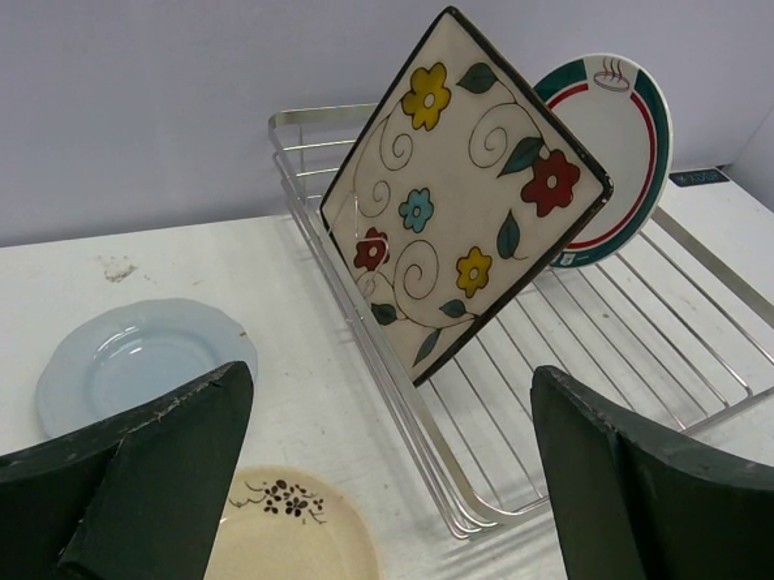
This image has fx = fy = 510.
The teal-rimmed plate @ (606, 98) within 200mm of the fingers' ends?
No
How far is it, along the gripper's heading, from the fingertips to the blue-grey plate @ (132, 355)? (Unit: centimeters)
About 14.5cm
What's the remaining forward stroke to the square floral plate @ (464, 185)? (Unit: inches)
About 8.8in
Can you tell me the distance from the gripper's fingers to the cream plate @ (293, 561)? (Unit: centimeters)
About 23.3cm
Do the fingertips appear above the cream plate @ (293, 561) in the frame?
Yes
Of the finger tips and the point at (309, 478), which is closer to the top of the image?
The finger tips
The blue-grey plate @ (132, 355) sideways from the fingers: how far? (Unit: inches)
Left by 8.3in
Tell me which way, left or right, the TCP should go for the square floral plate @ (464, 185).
Right
